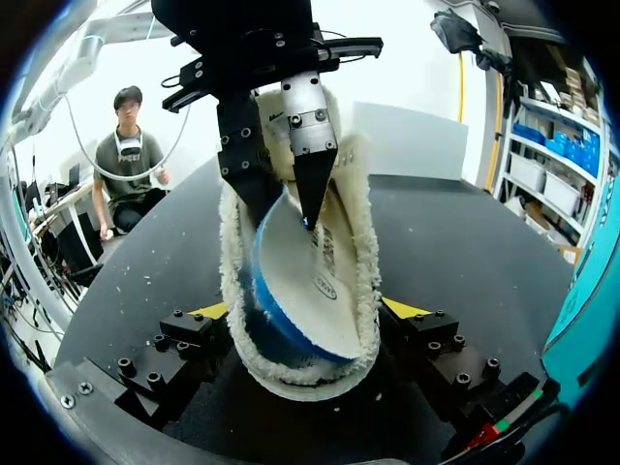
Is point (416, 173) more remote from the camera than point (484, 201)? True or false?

True.

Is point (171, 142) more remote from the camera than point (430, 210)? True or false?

True.

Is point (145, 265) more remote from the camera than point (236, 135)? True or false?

True.

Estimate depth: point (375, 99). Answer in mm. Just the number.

1268

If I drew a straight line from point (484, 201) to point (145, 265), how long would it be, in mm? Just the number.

530

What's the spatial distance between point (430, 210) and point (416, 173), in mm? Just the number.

168

